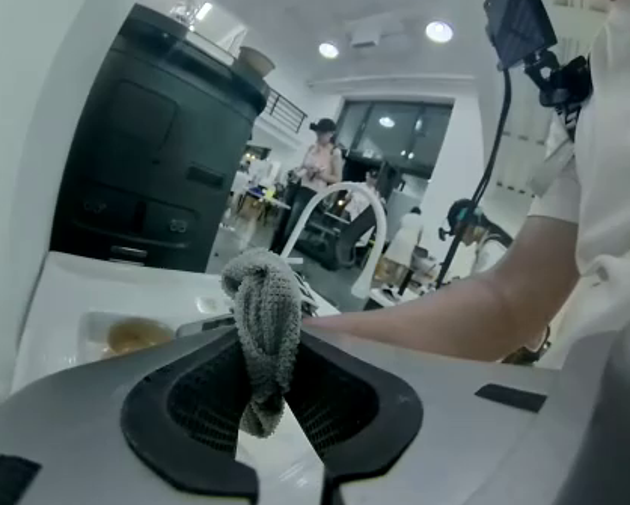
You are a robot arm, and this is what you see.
pixel (373,106) range from camera:
5384 mm
nearer item, the cloth at (266,320) vs the bowl at (134,336):
The cloth
pixel (205,106) distance from lens:
460 mm
pixel (366,85) vs pixel (204,284) farther:
Pixel (366,85)
pixel (373,106) distance from the cloth at (266,320):
6750 mm
pixel (293,219) camera depth:
1937 mm
distance from camera to pixel (272,18):
3584 mm
